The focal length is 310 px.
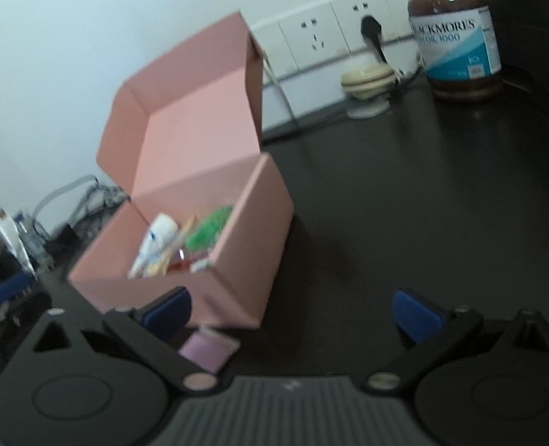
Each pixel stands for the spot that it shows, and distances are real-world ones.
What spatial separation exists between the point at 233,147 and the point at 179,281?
5.16 inches

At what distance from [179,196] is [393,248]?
0.647 ft

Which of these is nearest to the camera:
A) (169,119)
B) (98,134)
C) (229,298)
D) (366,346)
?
(366,346)

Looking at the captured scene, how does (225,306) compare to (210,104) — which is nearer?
(225,306)

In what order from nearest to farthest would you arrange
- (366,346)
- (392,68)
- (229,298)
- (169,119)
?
(366,346)
(229,298)
(169,119)
(392,68)

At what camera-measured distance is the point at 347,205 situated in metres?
0.245

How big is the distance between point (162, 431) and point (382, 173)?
257 mm

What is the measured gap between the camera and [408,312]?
11.1 centimetres

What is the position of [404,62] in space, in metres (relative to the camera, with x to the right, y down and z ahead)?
(0.208, -0.259, 0.421)

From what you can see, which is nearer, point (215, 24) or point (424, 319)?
point (424, 319)

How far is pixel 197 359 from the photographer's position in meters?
0.178

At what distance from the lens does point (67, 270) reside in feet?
1.383

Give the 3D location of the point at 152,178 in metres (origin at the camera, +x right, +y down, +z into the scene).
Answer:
(-0.127, -0.045, 0.301)

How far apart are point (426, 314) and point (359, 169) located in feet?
0.659

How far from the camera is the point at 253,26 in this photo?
412 mm

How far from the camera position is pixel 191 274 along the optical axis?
0.160 m

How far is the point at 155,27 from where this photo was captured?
0.411m

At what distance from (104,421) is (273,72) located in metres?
0.490

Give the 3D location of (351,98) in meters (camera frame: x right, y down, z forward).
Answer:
(0.121, -0.197, 0.452)

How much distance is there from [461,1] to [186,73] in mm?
304

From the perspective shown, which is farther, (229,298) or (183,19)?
(183,19)

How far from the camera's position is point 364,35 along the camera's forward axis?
39.9 cm

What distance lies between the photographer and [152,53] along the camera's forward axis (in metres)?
0.436
